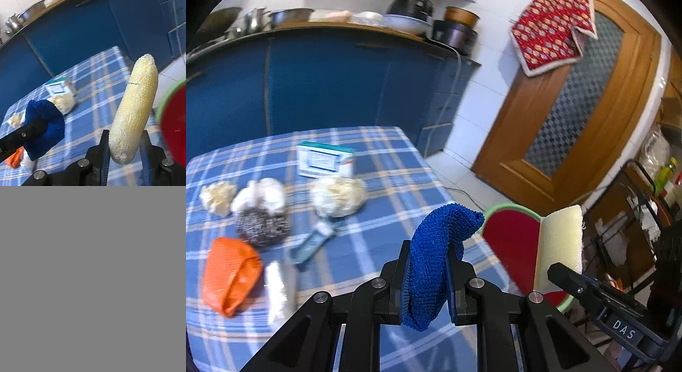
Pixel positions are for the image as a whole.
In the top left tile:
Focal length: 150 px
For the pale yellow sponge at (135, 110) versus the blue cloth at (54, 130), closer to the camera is the pale yellow sponge.
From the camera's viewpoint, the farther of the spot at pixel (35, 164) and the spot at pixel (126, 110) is the spot at pixel (35, 164).
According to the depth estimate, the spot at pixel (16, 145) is 0.130 m from the camera.
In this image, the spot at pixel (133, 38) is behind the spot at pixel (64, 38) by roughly 0.153 m.
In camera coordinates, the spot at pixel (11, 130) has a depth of 0.452 m.
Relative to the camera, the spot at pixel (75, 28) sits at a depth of 0.715 m.
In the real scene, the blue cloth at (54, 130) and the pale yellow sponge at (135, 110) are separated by 0.125 m, point to point.
